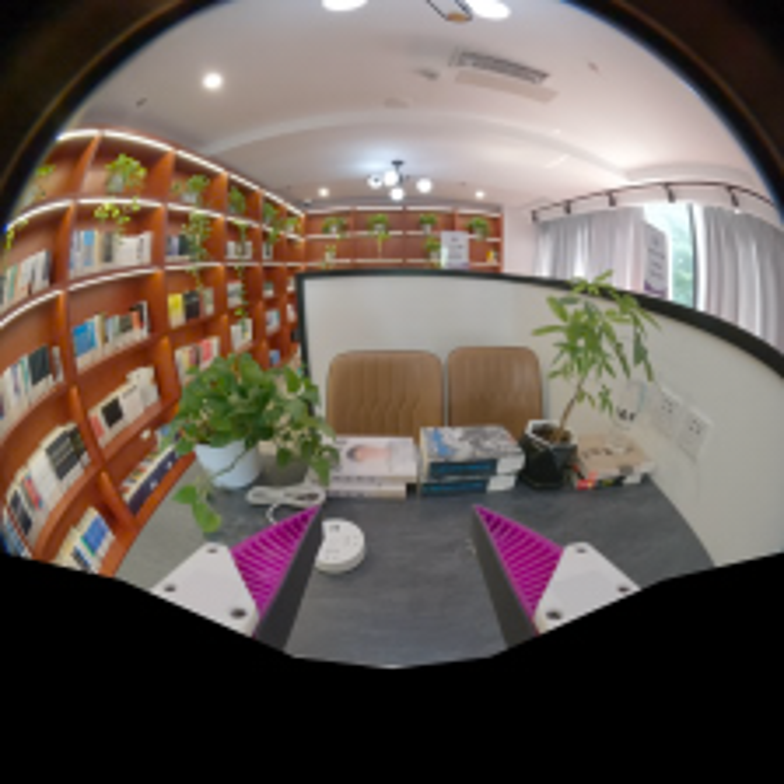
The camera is 42.3 centimeters above the table.
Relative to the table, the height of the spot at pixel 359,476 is 4.5 centimeters.
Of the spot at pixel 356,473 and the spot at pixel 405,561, the spot at pixel 405,561 is lower.
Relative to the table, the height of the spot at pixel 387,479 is 3.7 centimeters.
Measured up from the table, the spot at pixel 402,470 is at 4.7 centimeters.
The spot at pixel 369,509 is 0.0 centimeters above the table.
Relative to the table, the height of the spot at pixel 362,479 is 3.8 centimeters.
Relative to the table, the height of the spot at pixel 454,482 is 3.2 centimeters.
